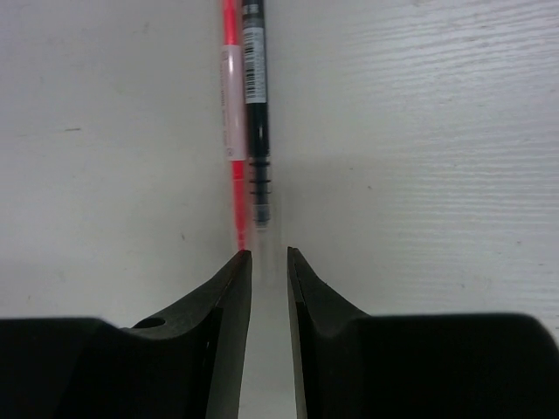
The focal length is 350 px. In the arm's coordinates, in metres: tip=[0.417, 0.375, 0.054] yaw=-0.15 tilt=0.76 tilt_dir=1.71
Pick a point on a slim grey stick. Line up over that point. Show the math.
Slim grey stick: pixel (255, 114)
Spot straight below the gripper: (280, 246)
Offset right in the picture ≈ -0.007 m
Offset up in the picture ≈ 0.061 m
Picture right, in the arm's axes = (cos(yaw), sin(yaw)) = (cos(-0.15), sin(-0.15)) = (0.989, -0.149)
Picture up, in the arm's axes = (-sin(yaw), cos(yaw)) = (0.149, 0.989)
Move = offset right · picture right + offset up · picture up = -0.007 · (0.989, -0.149) + 0.061 · (0.149, 0.989) = (0.002, 0.061) m
Target = tip + move = (0.417, 0.375) + (0.002, 0.061) = (0.419, 0.436) m
Length of the move = √(0.002² + 0.061²) = 0.061 m
Lined up before the move (within 0.02 m)? 0.061 ≥ 0.02, so no
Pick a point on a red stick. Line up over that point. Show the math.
Red stick: pixel (231, 105)
Spot straight below the gripper: (280, 246)
Offset right in the picture ≈ -0.019 m
Offset up in the picture ≈ 0.066 m
Picture right, in the arm's axes = (cos(yaw), sin(yaw)) = (cos(-0.15), sin(-0.15)) = (0.989, -0.149)
Picture up, in the arm's axes = (-sin(yaw), cos(yaw)) = (0.149, 0.989)
Move = offset right · picture right + offset up · picture up = -0.019 · (0.989, -0.149) + 0.066 · (0.149, 0.989) = (-0.009, 0.068) m
Target = tip + move = (0.417, 0.375) + (-0.009, 0.068) = (0.408, 0.443) m
Length of the move = √((-0.009)² + 0.068²) = 0.069 m
Lined up before the move (within 0.02 m)? 0.069 ≥ 0.02, so no
